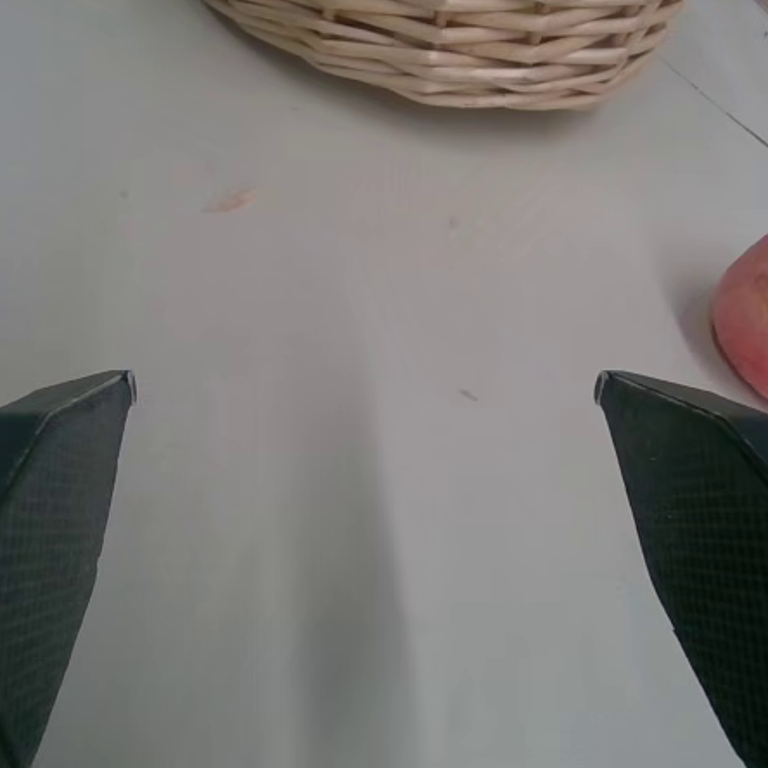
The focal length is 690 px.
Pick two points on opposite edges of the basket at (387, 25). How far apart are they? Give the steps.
Physical span ≈ 15.4 cm
Edge pixels: (236, 25), (668, 25)
Apparent span = 668 - 236 = 432 px
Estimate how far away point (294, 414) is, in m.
0.173
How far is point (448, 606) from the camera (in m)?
0.151
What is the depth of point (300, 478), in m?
0.162
